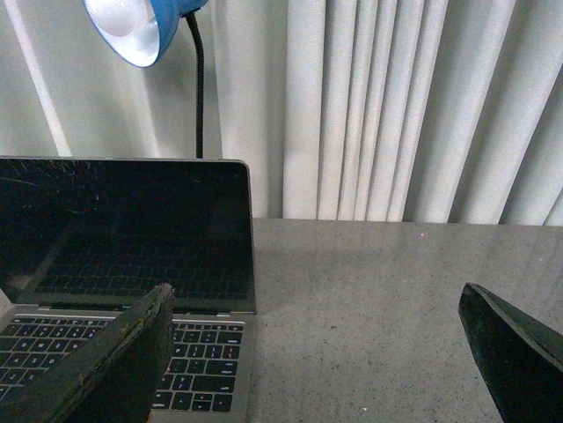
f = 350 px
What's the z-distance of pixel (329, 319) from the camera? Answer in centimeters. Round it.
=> Maybe 43 cm.
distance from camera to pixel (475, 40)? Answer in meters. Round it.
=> Its depth is about 0.47 m.
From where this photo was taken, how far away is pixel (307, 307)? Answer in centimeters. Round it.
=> The depth is 45 cm.
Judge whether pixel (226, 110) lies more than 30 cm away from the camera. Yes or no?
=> yes
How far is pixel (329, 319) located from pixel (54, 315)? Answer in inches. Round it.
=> Just about 13 in.
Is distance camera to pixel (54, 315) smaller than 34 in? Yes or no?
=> yes
